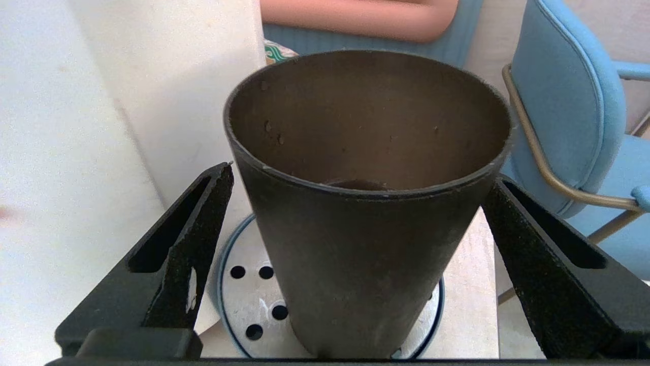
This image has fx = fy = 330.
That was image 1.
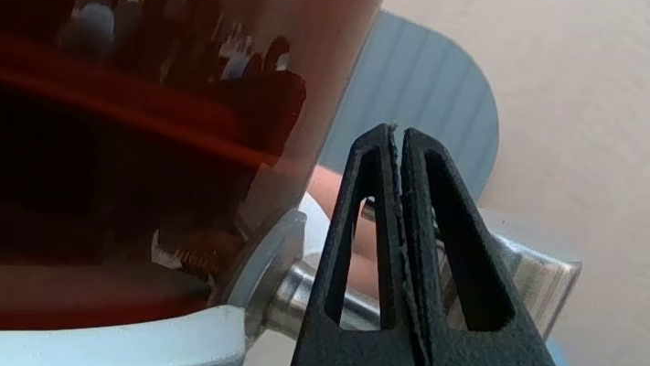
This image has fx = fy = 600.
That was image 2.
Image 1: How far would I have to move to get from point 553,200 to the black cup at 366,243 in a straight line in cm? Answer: ~64.8 cm
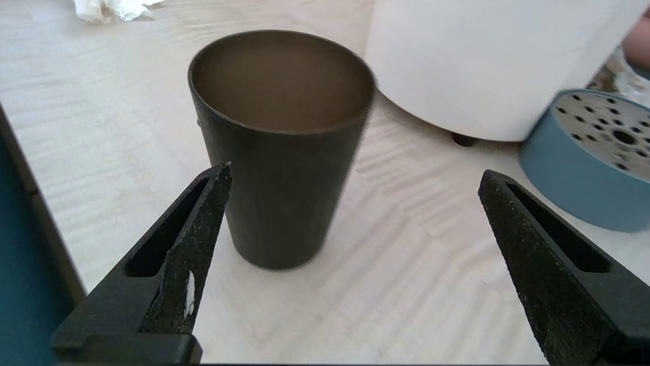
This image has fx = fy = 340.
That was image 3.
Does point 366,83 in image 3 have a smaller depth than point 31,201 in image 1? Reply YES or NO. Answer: NO
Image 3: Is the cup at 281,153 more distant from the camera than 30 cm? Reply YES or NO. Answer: NO
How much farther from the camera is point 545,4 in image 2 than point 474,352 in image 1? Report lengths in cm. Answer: 77.2 cm
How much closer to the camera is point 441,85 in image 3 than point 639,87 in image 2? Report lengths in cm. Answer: 68.8 cm
